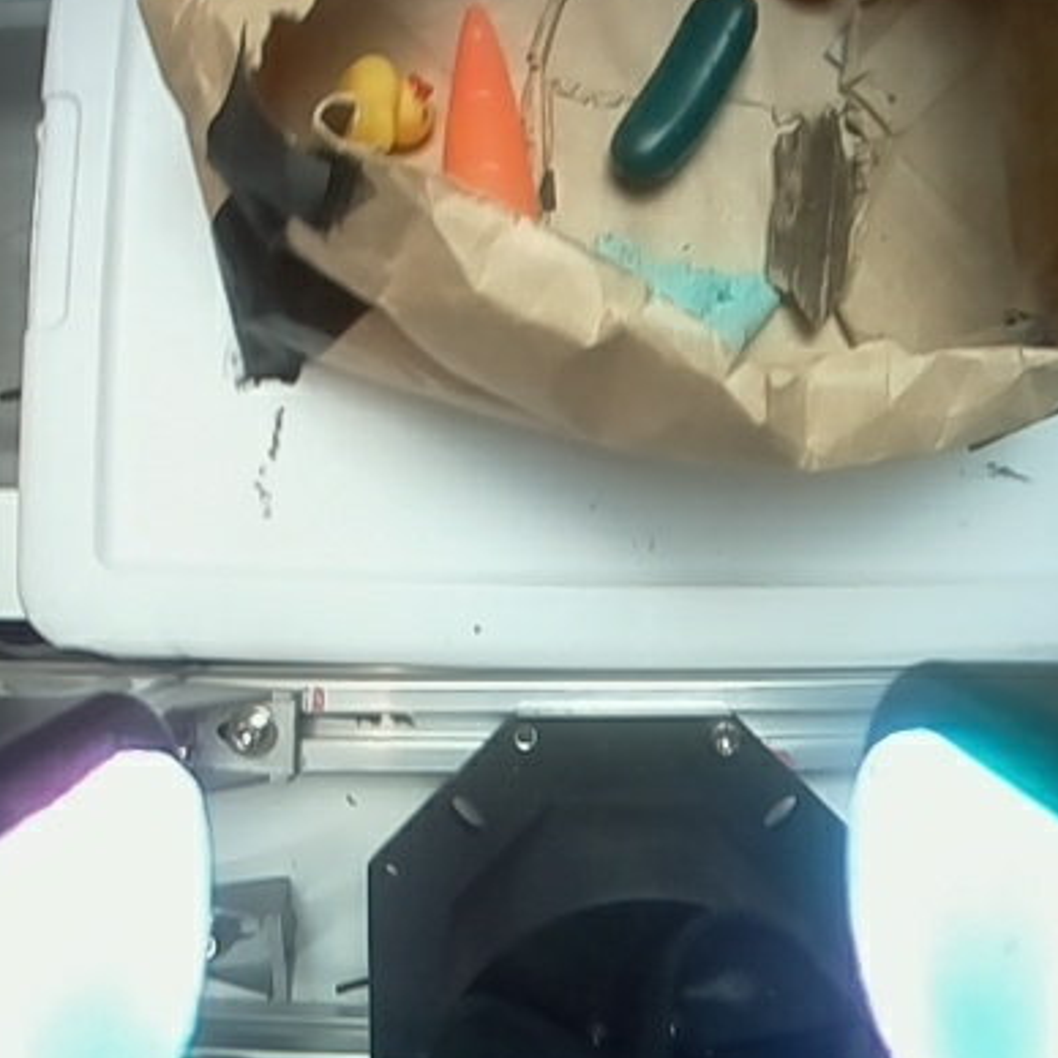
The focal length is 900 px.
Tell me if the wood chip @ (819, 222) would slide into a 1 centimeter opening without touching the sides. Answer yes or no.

no

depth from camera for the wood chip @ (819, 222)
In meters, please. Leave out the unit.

0.298

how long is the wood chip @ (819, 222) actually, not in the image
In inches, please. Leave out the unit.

2.8

